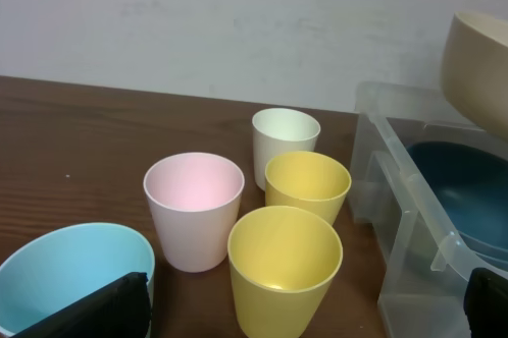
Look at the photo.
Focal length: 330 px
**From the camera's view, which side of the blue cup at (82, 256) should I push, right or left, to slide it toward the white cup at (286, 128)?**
left

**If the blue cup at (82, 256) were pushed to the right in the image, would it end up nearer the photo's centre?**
yes

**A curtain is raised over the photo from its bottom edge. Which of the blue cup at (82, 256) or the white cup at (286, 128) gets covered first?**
the blue cup

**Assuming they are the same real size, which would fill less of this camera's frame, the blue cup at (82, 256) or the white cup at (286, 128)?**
the white cup

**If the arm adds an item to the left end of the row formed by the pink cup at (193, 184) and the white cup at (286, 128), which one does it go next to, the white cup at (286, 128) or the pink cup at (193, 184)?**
the pink cup

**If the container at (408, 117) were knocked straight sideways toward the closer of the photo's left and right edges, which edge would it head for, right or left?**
right

